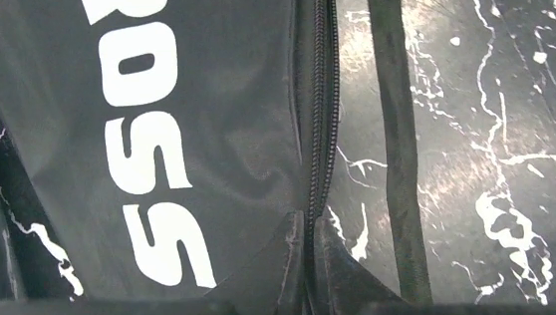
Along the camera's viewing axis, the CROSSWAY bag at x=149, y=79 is 9.8 in out.
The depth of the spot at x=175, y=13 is 9.6 in.
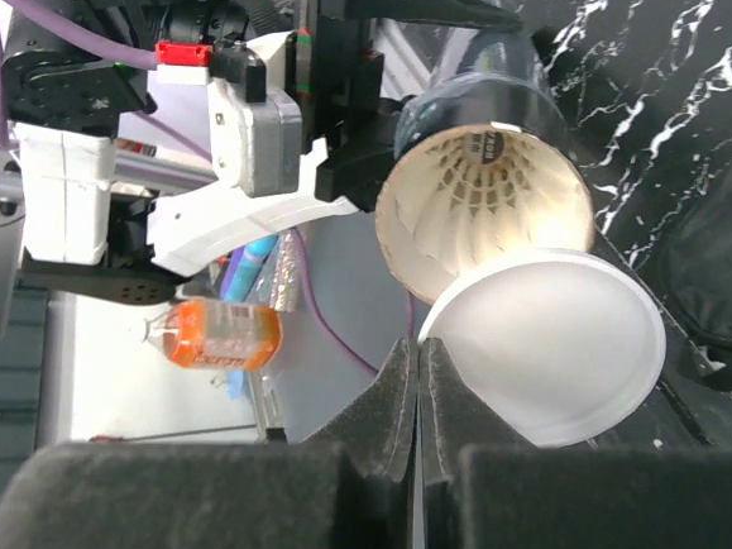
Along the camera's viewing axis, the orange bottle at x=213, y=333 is 30.8 in out.
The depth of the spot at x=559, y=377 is 5.3 in.
